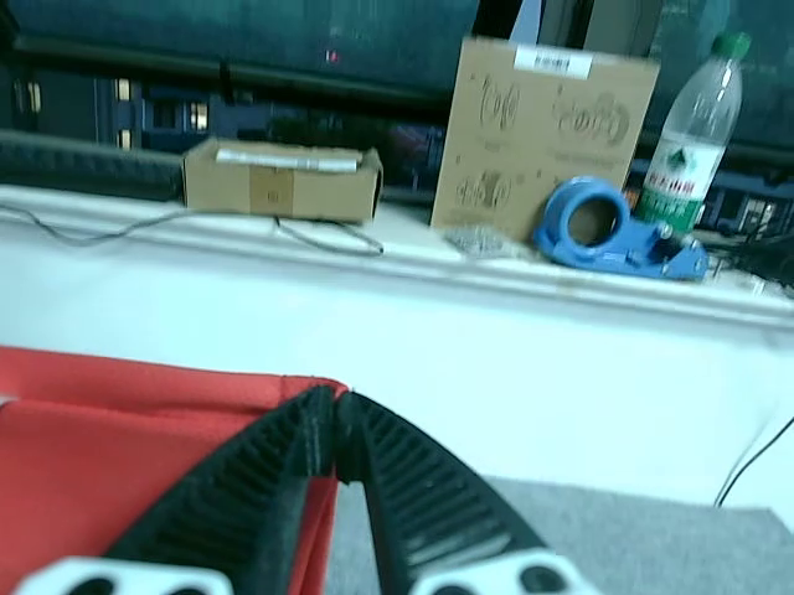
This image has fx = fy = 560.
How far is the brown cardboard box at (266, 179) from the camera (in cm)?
55.1
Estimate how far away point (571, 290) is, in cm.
55.7
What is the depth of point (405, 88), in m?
0.812
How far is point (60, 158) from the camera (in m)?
0.616
